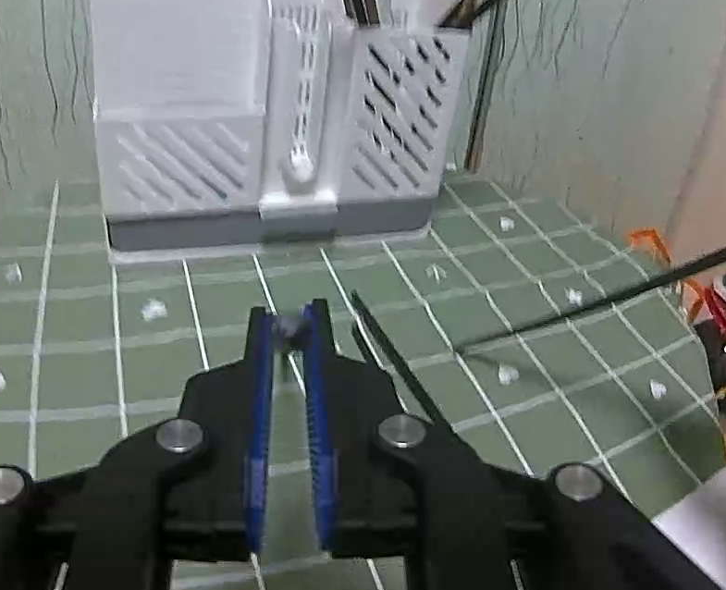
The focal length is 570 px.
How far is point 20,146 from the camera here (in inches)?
26.66

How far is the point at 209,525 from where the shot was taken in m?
0.07

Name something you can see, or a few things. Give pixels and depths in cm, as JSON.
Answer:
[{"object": "green checked cloth", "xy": [61, 315], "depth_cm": 31.4}, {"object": "white slotted utensil holder", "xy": [274, 121], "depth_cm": 33.6}]

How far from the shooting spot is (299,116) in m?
0.34

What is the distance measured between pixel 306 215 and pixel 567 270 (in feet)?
0.69

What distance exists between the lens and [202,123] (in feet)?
1.03

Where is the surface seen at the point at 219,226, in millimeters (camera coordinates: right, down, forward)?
(-94, -45, 365)

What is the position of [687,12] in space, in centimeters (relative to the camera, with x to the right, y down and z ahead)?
(50.6, -38.6, 67.6)

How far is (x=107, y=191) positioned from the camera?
12.54 inches

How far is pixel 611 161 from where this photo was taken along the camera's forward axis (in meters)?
0.82

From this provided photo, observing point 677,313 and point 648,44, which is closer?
point 677,313

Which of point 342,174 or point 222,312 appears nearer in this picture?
point 222,312

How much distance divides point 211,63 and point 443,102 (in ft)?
0.51

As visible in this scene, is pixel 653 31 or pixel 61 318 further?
pixel 653 31

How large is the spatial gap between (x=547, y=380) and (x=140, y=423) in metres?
0.23

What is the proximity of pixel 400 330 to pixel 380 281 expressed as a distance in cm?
4.8

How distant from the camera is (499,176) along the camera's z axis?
800 mm

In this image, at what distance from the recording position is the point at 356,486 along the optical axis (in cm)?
7.3
